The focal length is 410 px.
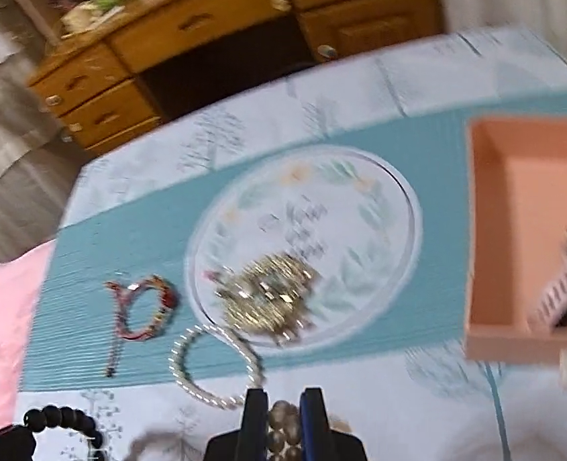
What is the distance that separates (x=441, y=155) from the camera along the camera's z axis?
1.099 ft

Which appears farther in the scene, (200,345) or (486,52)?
(486,52)

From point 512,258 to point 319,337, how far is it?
0.147 meters

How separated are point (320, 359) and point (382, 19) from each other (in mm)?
939

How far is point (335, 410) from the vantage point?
9.42 inches

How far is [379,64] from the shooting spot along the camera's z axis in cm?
45.3

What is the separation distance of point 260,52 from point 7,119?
89.5 cm

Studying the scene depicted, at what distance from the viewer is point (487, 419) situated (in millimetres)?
200

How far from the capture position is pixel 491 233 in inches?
10.52

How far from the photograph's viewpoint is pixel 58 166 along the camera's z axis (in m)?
1.298

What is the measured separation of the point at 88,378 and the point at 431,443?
29.9cm

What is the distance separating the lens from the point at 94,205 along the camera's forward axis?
50.5 centimetres

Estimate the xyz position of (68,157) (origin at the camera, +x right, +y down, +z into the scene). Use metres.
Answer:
(-0.773, -0.289, 1.331)

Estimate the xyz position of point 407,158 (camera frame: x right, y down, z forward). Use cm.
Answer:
(10.8, -6.6, 34.7)

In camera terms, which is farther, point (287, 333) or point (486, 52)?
point (486, 52)

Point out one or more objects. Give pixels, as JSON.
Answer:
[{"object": "clear bead bracelet", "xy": [284, 452]}]

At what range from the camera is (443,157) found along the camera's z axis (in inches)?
13.10

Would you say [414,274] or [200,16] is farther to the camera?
[200,16]
